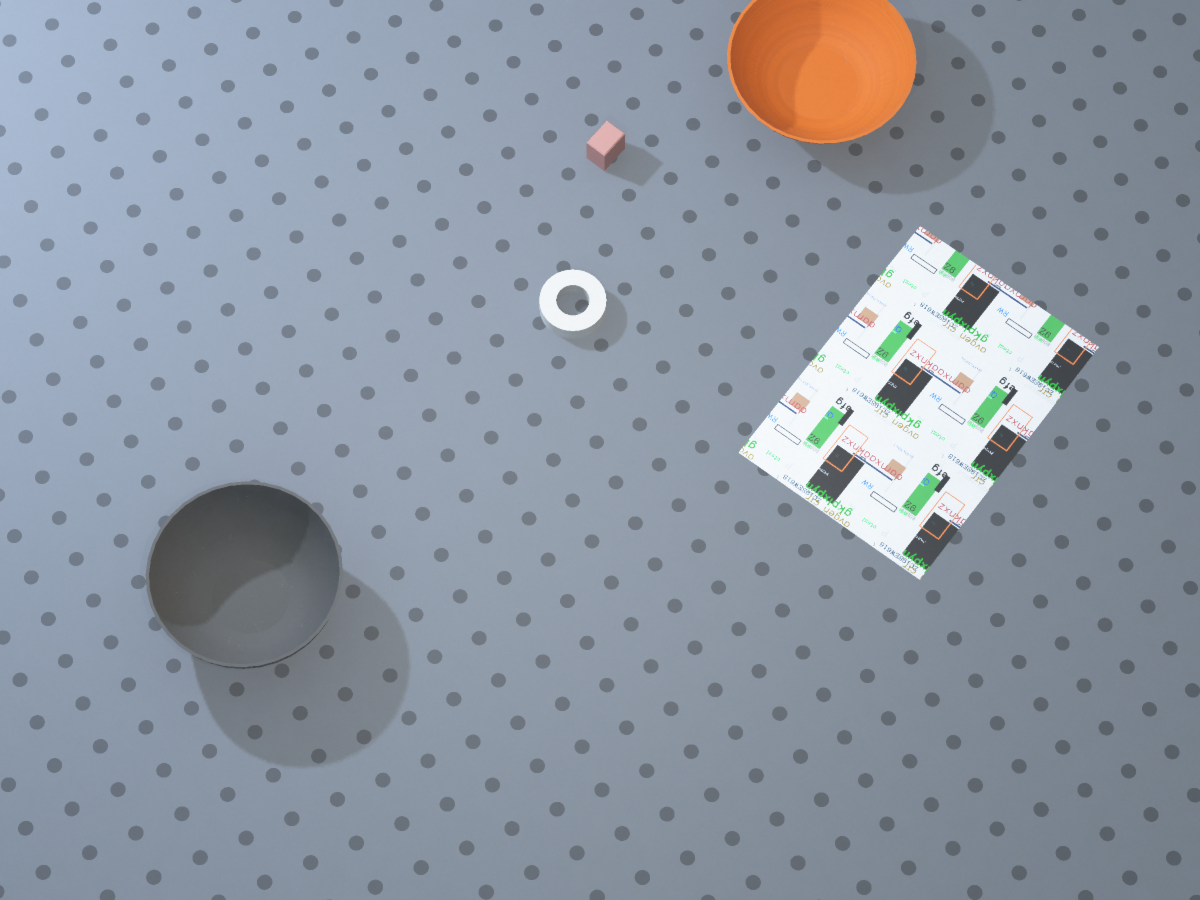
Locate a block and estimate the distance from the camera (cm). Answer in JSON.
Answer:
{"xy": [605, 145], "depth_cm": 333.5}

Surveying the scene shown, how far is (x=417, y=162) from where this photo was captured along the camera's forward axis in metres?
3.366

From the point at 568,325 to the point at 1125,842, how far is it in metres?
0.712

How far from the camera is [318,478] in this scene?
3.245m

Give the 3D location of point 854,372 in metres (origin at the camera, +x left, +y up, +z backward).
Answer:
(-0.243, 0.074, -3.288)

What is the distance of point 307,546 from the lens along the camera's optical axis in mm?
3193

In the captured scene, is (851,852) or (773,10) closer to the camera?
(851,852)

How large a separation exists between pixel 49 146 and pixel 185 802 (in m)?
0.682

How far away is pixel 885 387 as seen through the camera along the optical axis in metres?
3.283

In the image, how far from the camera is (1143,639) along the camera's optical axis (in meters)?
3.193

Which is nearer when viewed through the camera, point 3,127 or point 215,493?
point 215,493

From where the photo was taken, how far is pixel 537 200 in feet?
10.998

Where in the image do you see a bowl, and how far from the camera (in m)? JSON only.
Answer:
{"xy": [821, 66], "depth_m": 3.403}

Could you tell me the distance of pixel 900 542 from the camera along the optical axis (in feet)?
10.583

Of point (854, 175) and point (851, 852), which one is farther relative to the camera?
point (854, 175)

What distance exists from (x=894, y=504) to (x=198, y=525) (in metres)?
0.651

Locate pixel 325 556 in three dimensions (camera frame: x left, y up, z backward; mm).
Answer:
(253, -98, -3177)

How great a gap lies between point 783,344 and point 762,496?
15.7cm

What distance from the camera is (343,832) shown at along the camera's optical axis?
3.120 m
